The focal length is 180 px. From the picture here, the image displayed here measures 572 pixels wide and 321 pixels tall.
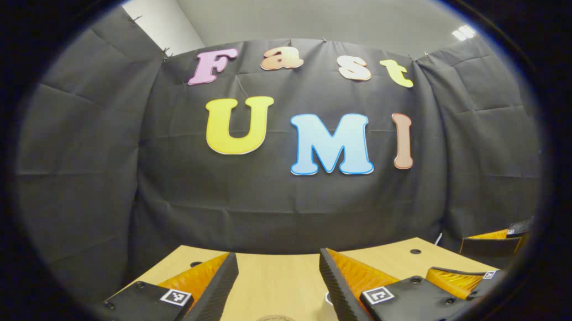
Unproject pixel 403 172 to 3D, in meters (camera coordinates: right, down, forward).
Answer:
(0.688, 0.068, 0.871)

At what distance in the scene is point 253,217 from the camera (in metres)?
0.80

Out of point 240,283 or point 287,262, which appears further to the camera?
point 287,262

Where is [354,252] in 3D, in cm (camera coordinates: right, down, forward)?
(32.5, 47.8, 66.9)

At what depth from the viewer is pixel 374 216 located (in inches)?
32.38

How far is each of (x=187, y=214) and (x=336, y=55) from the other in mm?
1506

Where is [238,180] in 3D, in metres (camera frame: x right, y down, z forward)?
(-0.228, 0.108, 0.820)

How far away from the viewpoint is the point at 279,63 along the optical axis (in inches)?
40.01

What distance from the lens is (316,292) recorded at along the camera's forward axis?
389 millimetres

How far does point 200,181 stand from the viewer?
797 millimetres

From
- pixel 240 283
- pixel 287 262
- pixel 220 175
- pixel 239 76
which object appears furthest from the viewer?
pixel 239 76

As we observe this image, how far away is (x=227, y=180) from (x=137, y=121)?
2.483 ft

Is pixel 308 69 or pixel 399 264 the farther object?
pixel 308 69

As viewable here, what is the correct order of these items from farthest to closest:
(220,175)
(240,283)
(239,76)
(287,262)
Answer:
(239,76) > (220,175) > (287,262) > (240,283)

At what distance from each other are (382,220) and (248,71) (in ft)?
4.26

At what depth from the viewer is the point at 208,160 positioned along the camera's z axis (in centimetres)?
82.2

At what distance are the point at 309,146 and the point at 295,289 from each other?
0.72 m

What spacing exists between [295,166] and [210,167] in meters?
0.42

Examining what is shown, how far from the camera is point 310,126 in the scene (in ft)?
2.98

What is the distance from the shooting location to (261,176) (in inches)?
32.93

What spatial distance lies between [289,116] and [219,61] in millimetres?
722

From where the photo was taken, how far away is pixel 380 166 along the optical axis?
0.87 m

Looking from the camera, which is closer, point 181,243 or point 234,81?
point 181,243
